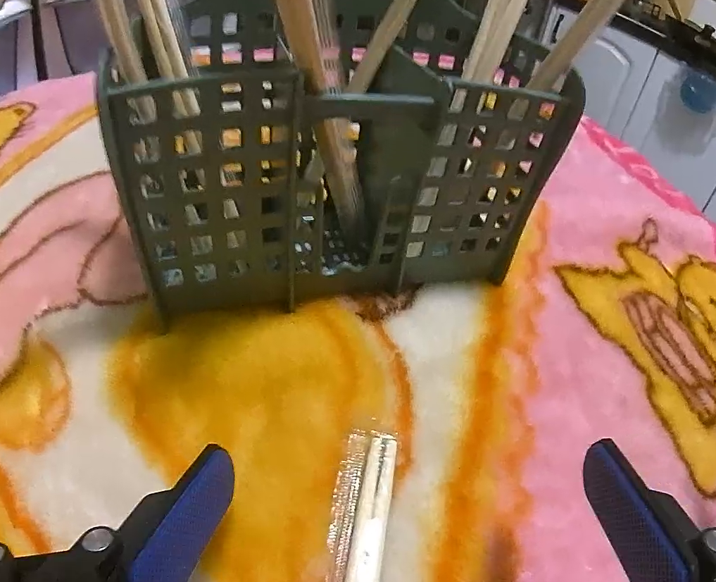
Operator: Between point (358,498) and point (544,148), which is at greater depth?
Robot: Farther: point (544,148)
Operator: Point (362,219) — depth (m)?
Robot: It's about 0.181 m away.
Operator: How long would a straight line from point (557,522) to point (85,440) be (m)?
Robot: Roughly 0.183 m.
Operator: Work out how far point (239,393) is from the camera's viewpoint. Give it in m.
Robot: Around 0.160 m.
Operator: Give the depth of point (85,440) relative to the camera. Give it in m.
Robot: Close to 0.137 m.
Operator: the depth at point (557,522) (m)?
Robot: It's 0.133 m away.
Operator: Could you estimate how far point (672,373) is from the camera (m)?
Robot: Point (672,373) sits about 0.193 m away.
